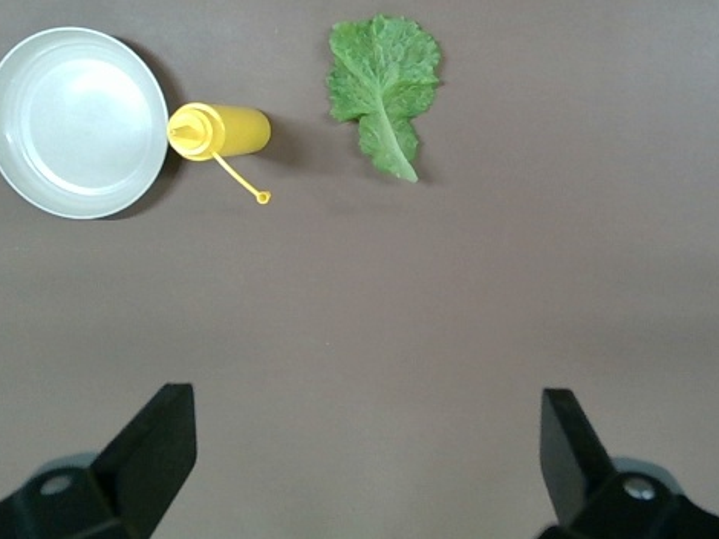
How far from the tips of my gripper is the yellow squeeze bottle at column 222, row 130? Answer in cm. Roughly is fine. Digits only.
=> 37
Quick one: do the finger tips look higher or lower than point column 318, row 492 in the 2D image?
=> higher
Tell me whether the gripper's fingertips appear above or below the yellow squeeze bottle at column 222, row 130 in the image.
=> below
